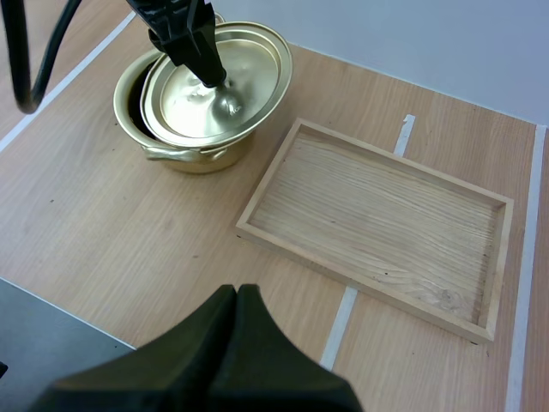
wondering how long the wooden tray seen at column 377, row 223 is Roughly 26.0cm.
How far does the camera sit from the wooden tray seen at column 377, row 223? Roughly 36.0cm.
